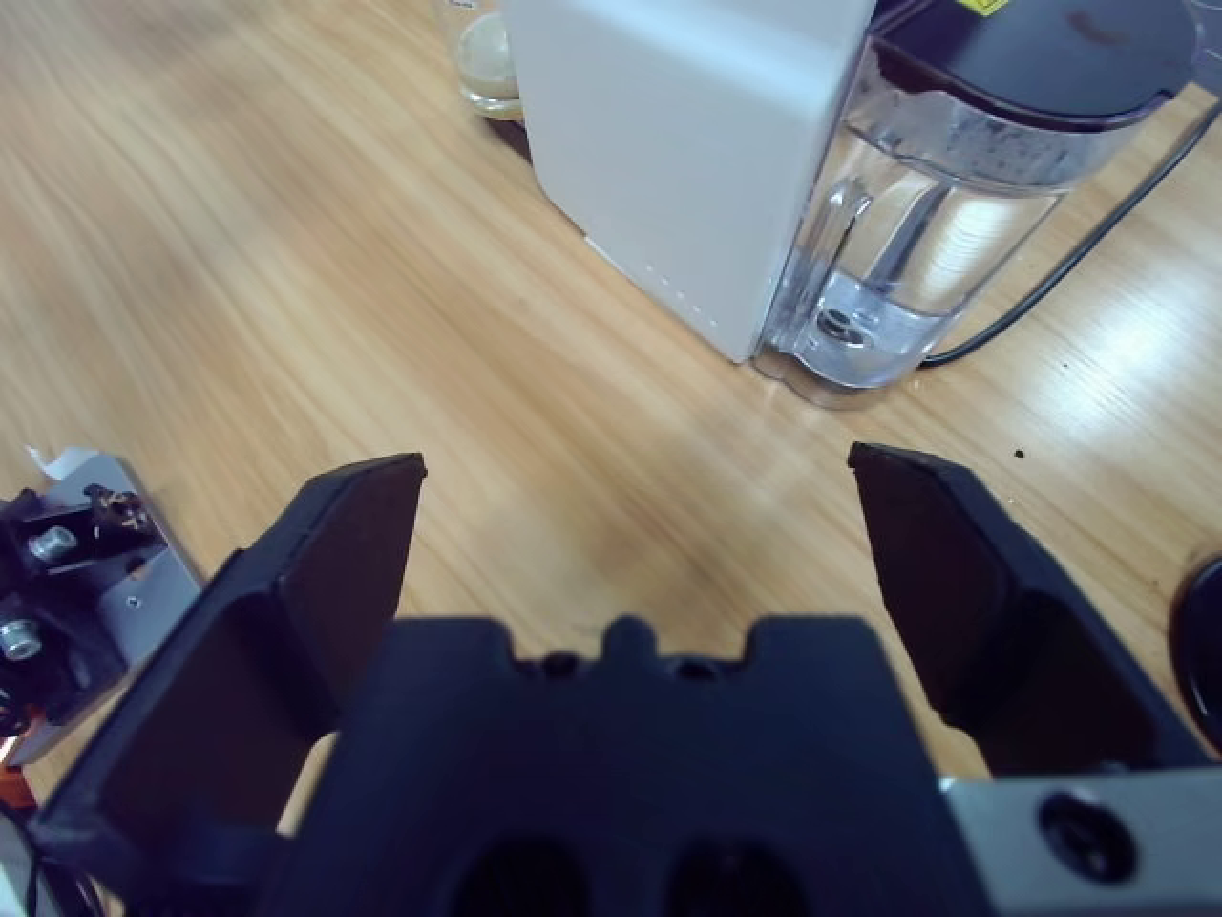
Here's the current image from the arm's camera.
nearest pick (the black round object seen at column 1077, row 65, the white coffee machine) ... black round object
